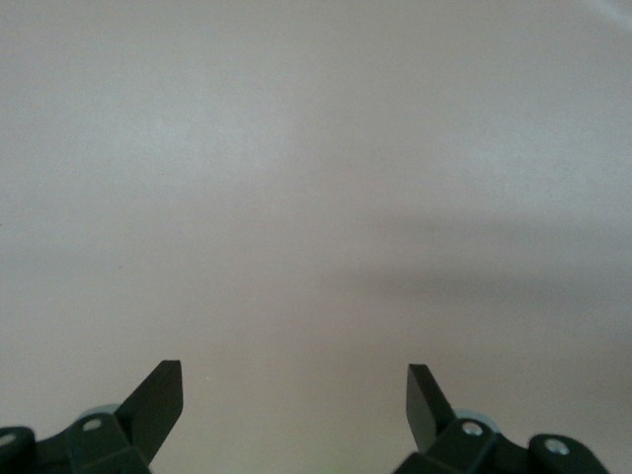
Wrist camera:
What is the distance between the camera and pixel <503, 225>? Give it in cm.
Pixel <503, 225> appears at a camera distance of 59 cm.

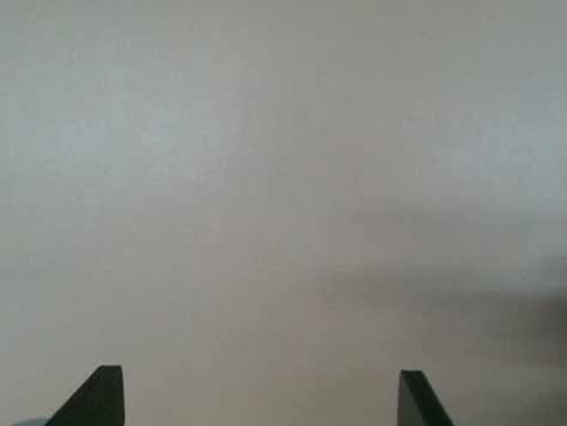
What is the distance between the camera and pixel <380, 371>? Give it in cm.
Pixel <380, 371> appears at a camera distance of 60 cm.

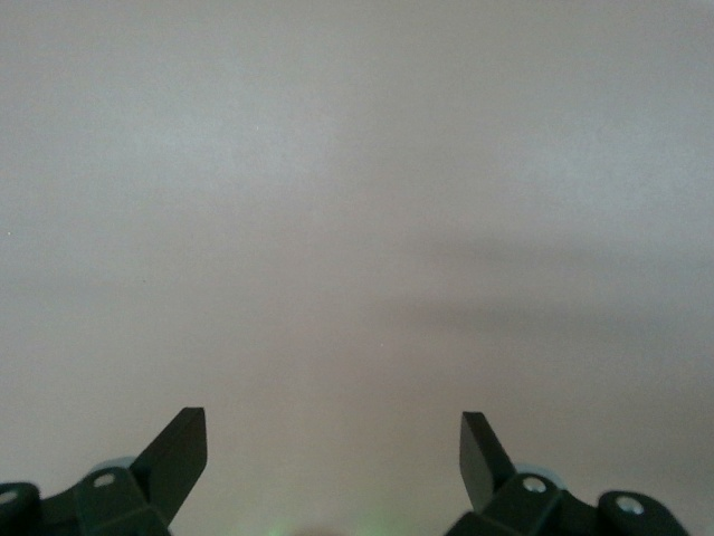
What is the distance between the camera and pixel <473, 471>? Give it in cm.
Pixel <473, 471> appears at a camera distance of 13 cm.

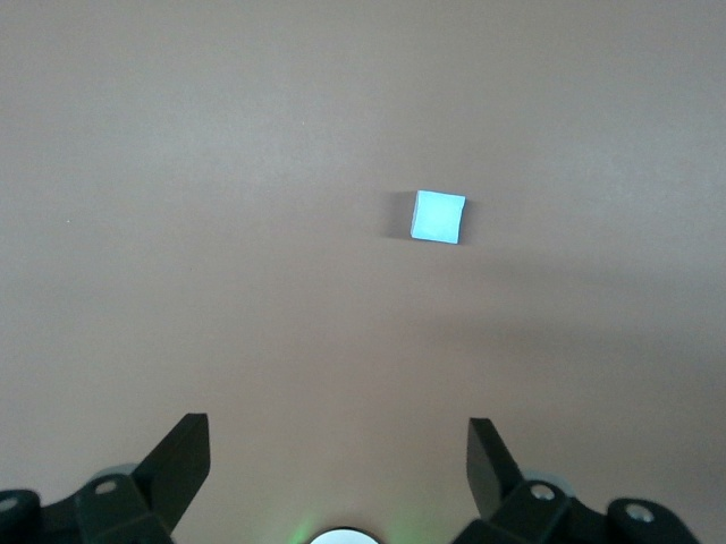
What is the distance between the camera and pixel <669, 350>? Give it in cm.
Pixel <669, 350> appears at a camera distance of 63 cm.

